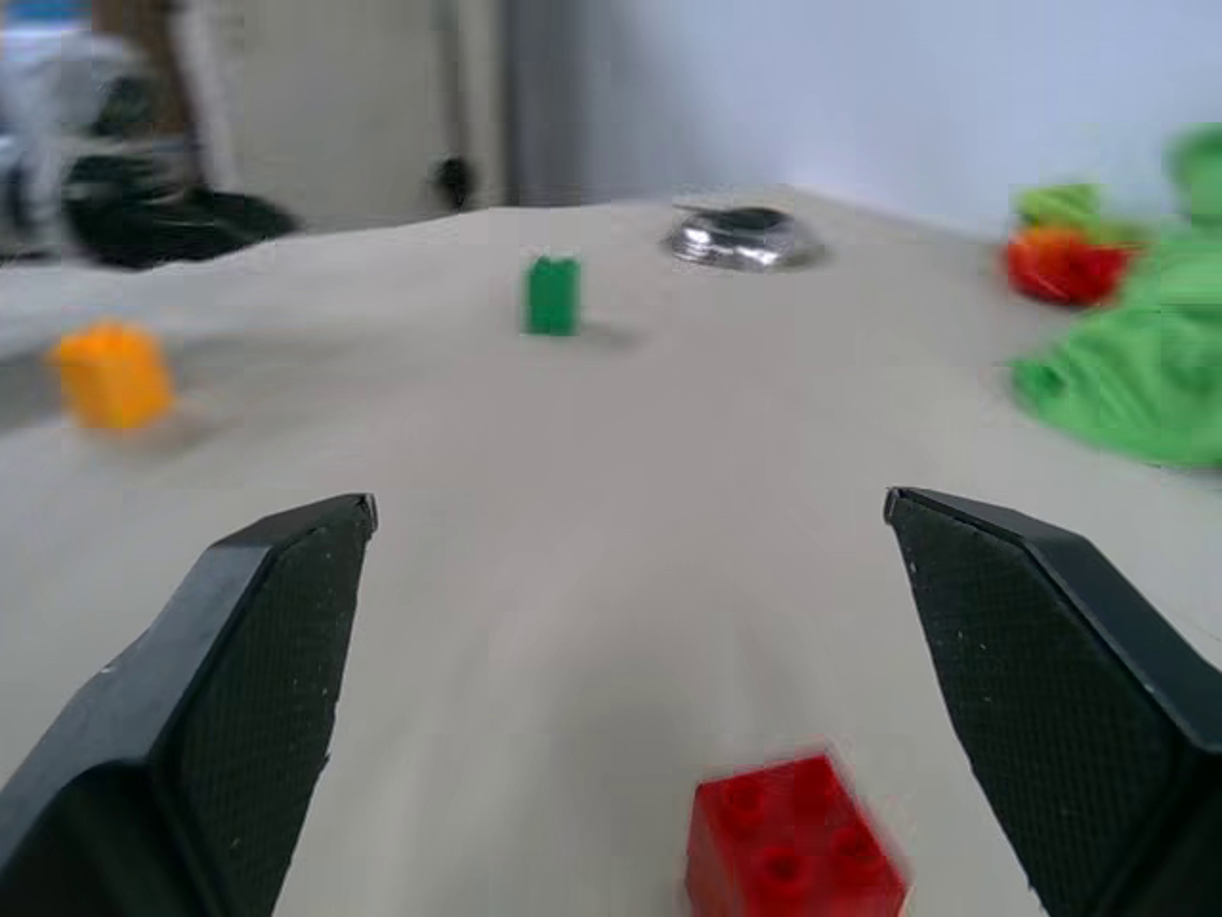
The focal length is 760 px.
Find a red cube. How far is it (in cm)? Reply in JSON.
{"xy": [785, 858], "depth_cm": 13.9}
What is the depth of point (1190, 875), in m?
0.058
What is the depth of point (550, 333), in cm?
46.7
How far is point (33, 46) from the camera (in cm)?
32.0
